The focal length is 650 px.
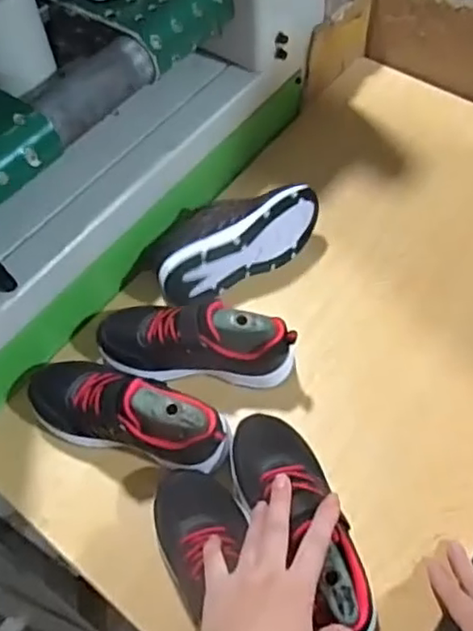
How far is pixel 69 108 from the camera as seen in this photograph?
639 mm

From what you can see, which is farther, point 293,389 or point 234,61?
point 234,61

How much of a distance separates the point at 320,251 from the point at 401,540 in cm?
34.1

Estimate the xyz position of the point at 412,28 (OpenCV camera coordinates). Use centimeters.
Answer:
(25.9, -42.1, 91.2)

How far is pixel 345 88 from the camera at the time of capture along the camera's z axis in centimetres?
96.5

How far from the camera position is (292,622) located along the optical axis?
1.586 feet

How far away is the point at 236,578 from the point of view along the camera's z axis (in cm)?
52.3

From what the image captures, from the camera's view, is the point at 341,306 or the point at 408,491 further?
the point at 341,306

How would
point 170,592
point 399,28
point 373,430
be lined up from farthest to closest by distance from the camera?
point 399,28 → point 373,430 → point 170,592

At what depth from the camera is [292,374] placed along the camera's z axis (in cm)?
73.7

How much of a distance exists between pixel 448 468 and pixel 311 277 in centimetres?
26.4

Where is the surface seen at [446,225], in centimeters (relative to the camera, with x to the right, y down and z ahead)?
(27.5, -11.9, 83.6)

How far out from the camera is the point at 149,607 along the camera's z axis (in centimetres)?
62.8

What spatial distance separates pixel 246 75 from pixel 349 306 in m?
0.319

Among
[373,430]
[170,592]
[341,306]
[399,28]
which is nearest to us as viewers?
[170,592]

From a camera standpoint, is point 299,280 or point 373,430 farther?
point 299,280

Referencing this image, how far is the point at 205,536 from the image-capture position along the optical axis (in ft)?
1.907

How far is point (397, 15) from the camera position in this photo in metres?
0.916

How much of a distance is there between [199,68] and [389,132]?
0.291 metres

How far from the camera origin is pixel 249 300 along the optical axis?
778 millimetres

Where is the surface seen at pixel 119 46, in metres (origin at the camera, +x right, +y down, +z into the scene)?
(-0.126, -0.288, 0.666)

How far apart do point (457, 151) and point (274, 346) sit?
426 millimetres

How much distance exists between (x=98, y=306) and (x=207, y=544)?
0.342 metres
